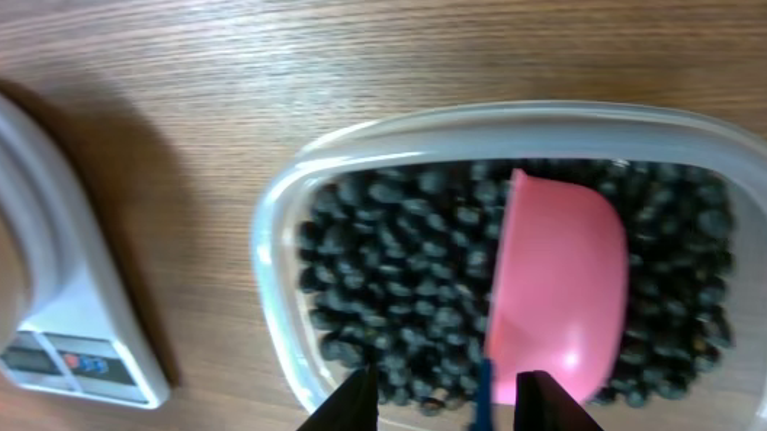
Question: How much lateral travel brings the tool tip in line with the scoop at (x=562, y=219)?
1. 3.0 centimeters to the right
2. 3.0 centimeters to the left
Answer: 1.

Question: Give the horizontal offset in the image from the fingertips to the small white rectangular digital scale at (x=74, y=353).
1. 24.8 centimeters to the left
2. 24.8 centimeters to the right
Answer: 1.

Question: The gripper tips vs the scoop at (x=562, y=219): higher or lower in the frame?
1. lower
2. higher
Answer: 1.

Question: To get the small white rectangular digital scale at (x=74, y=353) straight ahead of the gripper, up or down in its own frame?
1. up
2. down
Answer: 2.

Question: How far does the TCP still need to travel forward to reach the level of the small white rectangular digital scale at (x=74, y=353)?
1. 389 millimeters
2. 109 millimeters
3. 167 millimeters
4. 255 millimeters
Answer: 3.

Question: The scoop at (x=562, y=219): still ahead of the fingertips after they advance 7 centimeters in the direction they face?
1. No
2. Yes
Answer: 1.

